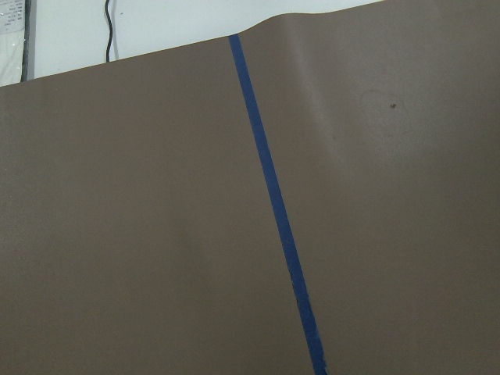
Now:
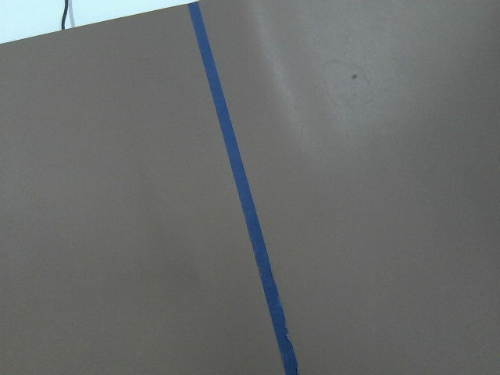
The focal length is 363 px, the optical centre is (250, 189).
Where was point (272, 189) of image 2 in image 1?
[310, 218]
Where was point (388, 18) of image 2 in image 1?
[427, 48]
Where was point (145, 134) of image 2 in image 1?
[186, 161]
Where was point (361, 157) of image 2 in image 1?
[400, 187]
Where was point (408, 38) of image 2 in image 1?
[447, 68]
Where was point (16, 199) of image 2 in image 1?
[63, 222]
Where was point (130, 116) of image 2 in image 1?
[171, 144]
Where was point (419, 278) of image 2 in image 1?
[463, 314]
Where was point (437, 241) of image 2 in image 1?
[481, 275]
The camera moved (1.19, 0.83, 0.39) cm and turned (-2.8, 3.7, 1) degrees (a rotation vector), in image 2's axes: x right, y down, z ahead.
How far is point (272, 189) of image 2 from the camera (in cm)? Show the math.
In image 1: (310, 218)
Lens distortion: small
With the camera's turn undone = (310, 218) rotated by (2.8, -3.7, -1) degrees = (286, 199)
Parallax in x = 286 - 272 = 14 px
Pixels from centre = 286 - 250 = 36 px
Depth = (focal length * move right - pixels from centre * move ahead) / parallax = (363 * 1.19 - 36 * 0.39) / 14 = (431.97 - 14.04) / 14 = 417.93 / 14 = 29.9 cm
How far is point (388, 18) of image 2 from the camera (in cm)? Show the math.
In image 1: (427, 48)
Lens distortion: small
With the camera's turn undone = (427, 48) rotated by (2.8, -3.7, -1) degrees = (399, 29)
Parallax in x = 399 - 388 = 11 px
Pixels from centre = 399 - 250 = 149 px
Depth = (focal length * move right - pixels from centre * move ahead) / parallax = (363 * 1.19 - 149 * 0.39) / 11 = (431.97 - 58.11) / 11 = 373.86 / 11 = 34.0 cm
